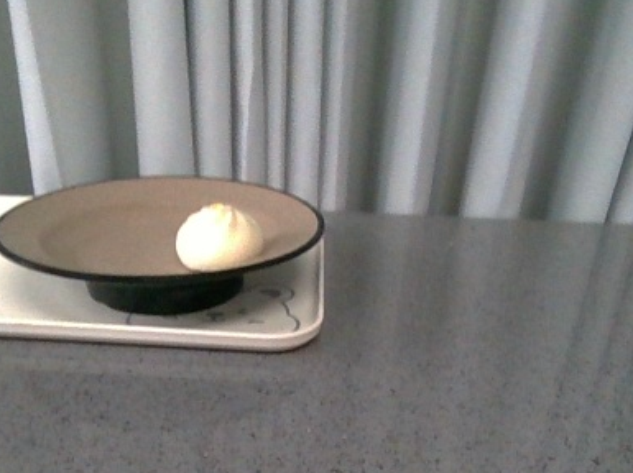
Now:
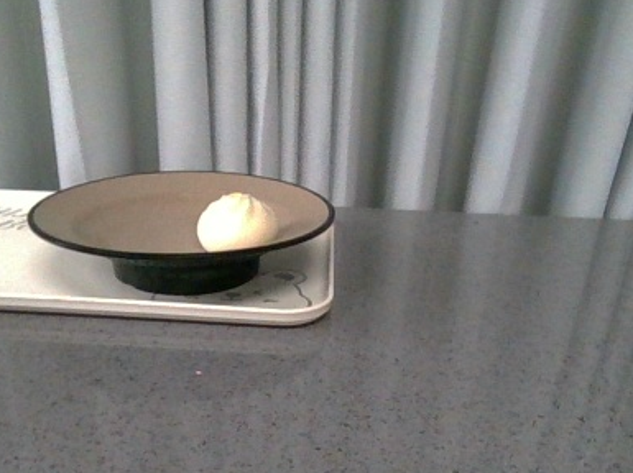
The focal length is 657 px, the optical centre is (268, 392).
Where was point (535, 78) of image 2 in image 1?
[535, 75]
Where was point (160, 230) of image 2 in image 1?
[137, 244]
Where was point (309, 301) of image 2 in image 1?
[298, 322]
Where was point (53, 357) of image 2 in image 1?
[16, 390]
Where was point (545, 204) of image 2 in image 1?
[545, 206]
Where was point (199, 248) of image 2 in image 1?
[179, 267]
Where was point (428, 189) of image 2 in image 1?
[423, 190]
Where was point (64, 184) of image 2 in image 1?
[37, 187]
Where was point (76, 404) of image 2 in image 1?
[39, 449]
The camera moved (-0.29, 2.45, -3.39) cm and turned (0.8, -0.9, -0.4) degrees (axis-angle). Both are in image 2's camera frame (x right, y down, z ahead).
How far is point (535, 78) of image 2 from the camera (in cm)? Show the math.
In image 1: (535, 75)
Lens distortion: small
With the camera's turn undone = (535, 75) rotated by (-0.8, 0.9, 0.4) degrees = (547, 86)
Disparity in x = 547 − 535 = 12 px
Pixels from centre = 547 − 268 = 279 px
Depth = (focal length × move right − pixels from centre × move ahead) ÷ disparity = (657 × (-0.29) − 279 × (-3.39)) ÷ 12 = (-190.53 − (-945.81)) ÷ 12 = 755.28 ÷ 12 = 62.9 cm
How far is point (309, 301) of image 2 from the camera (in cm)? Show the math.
In image 1: (298, 322)
Lens distortion: small
With the camera's turn undone = (298, 322) rotated by (-0.8, 0.9, 0.4) degrees = (309, 331)
Disparity in y = 331 − 301 = 30 px
Pixels from centre = 331 − 392 = -61 px
Depth = (focal length × move down − pixels from centre × move ahead) ÷ disparity = (657 × 2.45 − (-61) × (-3.39)) ÷ 30 = (1609.65 − 206.79) ÷ 30 = 1402.86 ÷ 30 = 46.8 cm
